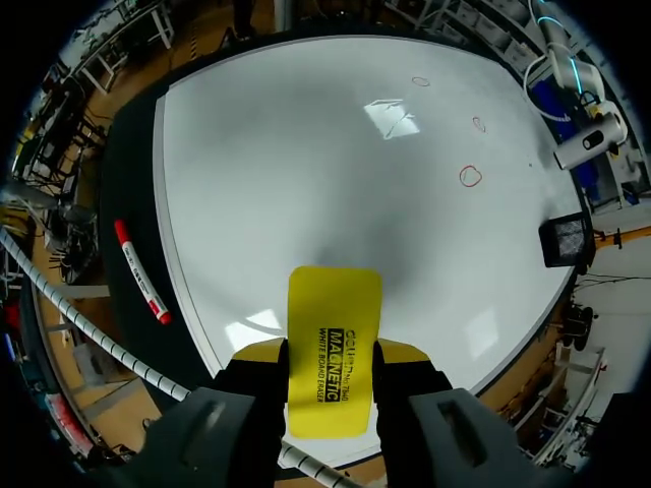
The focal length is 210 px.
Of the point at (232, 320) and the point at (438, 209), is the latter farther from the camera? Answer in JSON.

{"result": true}

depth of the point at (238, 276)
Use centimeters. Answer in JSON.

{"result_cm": 17.7}

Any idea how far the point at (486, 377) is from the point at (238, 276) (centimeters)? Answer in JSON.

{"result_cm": 32.8}

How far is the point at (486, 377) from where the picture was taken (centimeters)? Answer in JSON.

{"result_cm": 19.1}

